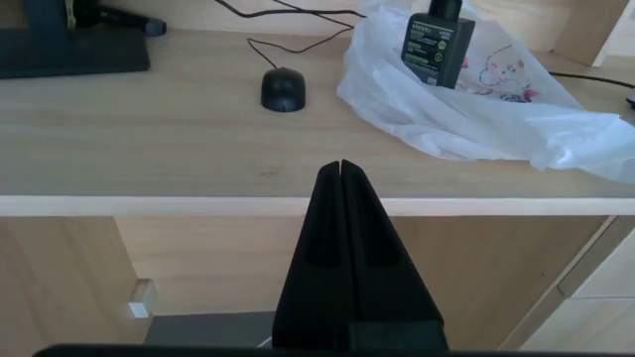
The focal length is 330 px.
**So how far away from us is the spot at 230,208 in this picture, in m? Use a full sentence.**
In this image, the depth of the spot at 230,208 is roughly 0.239 m.

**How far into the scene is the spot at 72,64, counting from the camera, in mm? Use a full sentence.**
The estimated depth of the spot at 72,64 from the camera is 386 mm.

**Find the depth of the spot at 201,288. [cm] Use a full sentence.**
The estimated depth of the spot at 201,288 from the camera is 97.3 cm.

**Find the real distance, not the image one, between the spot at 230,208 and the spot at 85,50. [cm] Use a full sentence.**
Going straight from the spot at 230,208 to the spot at 85,50 covers 36.2 cm.

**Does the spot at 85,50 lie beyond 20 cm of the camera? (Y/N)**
Y

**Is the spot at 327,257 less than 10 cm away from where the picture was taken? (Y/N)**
Y

